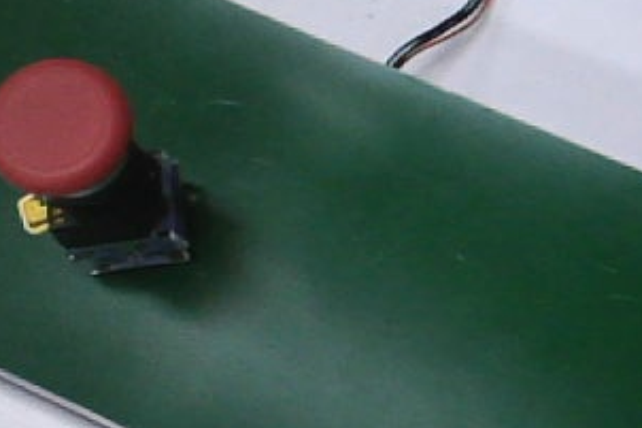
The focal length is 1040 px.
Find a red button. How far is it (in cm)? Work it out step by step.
Position in the image: (58, 120)
Edge pixels: (58, 58), (58, 194)
Apparent size = 194 - 58 = 136 px
True size ~ 3.7 cm
Distance = focal length * true size / apparent size = 1040 * 3.7 / 136 = 28.3 cm
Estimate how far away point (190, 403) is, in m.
0.32
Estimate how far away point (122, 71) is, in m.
0.35
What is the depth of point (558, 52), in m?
0.43
